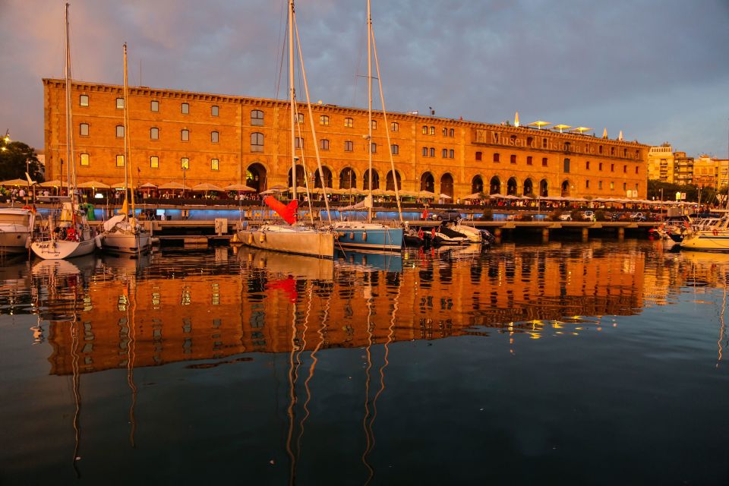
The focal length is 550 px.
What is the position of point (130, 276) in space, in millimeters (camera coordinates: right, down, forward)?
(-8105, 1169, 18875)

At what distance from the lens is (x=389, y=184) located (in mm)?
58188

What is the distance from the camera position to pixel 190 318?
440 inches

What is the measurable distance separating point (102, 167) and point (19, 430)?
4557 cm

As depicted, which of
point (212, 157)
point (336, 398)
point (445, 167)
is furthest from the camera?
point (445, 167)

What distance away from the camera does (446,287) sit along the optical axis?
1647 centimetres

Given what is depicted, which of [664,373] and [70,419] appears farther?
[664,373]

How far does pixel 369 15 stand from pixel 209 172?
24.0 m

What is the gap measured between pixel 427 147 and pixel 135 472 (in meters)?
57.4

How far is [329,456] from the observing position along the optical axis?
4980 millimetres

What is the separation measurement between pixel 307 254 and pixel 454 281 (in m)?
10.2

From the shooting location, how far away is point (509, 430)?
554 centimetres

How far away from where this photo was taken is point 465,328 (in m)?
10.4

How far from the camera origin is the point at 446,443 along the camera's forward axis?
526 cm

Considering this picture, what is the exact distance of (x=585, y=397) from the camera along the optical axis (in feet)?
21.4

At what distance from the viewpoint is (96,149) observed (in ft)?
151

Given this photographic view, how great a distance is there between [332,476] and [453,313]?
7732 mm

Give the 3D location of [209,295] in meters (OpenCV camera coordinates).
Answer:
(-4.16, 1.40, 14.70)

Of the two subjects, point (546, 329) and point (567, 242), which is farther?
point (567, 242)

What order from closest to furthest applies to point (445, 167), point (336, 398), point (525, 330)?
point (336, 398) → point (525, 330) → point (445, 167)

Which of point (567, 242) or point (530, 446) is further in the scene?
point (567, 242)

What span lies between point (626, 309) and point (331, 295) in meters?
7.20

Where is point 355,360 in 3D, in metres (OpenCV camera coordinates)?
(-0.13, 1.72, 7.98)
